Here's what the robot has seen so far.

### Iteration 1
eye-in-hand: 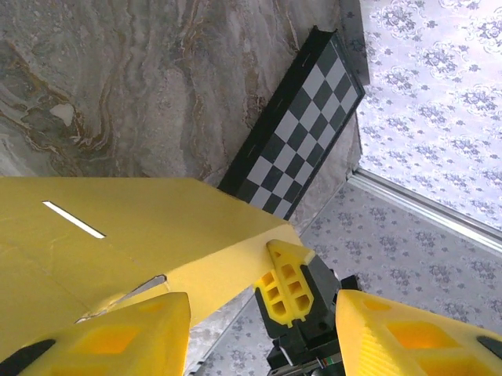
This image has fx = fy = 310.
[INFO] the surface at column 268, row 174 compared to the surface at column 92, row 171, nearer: the surface at column 92, row 171
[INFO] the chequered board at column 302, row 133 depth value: 50.9 cm
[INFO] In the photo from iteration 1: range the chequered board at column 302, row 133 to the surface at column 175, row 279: 40.0 cm
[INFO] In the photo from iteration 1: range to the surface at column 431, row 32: 43.4 cm

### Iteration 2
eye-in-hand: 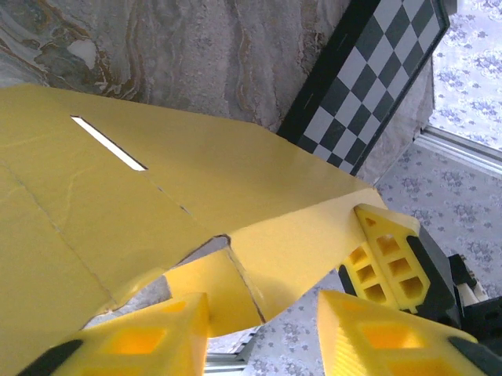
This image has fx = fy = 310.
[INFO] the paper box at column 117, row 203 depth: 10.1 cm
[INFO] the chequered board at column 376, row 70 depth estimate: 41.4 cm

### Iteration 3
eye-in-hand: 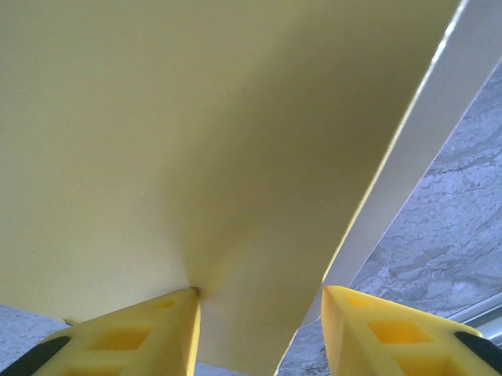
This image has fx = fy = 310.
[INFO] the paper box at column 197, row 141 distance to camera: 6.9 cm
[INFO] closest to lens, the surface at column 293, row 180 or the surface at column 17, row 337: the surface at column 293, row 180
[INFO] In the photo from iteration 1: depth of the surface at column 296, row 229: 74.1 cm
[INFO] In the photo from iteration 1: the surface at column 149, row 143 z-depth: 36.8 cm
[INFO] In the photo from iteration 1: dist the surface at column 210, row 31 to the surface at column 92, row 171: 20.9 cm
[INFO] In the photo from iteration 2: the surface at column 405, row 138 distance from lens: 67.1 cm
